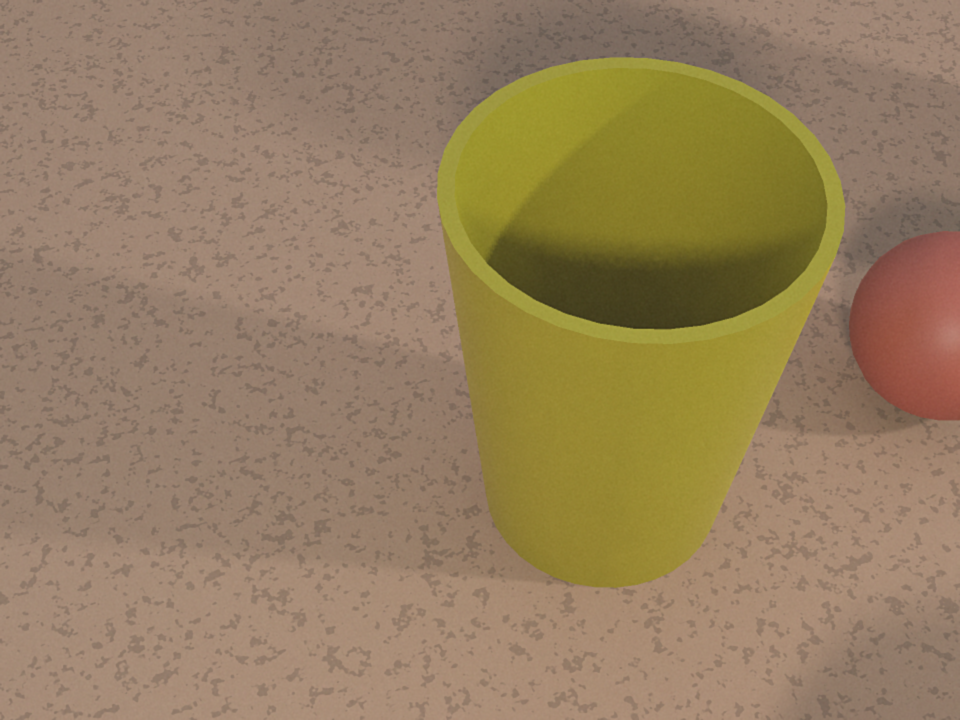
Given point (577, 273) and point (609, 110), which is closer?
point (609, 110)

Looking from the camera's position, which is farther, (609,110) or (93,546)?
(93,546)

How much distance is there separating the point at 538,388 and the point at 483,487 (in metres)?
0.07

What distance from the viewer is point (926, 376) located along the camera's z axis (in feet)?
1.11

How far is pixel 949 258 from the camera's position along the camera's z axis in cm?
34.0

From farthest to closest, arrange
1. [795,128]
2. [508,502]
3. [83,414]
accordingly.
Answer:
[83,414], [508,502], [795,128]

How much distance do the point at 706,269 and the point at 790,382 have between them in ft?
0.18

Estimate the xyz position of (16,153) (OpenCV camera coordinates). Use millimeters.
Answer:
(-115, -51, 412)

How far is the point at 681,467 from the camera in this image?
0.973 ft

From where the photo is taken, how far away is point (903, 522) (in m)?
0.35

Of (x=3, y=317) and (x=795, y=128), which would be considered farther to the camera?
(x=3, y=317)

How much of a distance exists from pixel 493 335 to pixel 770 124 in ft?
0.21

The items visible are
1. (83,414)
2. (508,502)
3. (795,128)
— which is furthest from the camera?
(83,414)

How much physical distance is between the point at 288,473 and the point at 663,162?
103 millimetres

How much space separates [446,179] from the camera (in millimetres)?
284

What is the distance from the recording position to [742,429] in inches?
11.74

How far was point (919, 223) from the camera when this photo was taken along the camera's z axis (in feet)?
1.32

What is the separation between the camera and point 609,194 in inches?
12.71

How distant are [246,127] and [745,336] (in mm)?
193

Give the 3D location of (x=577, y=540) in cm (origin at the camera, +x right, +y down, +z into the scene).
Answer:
(1.9, 3.5, 31.9)

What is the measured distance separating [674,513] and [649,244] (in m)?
0.06

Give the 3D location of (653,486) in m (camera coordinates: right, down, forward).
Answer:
(0.031, 0.023, 0.300)

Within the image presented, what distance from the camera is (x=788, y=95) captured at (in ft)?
1.42
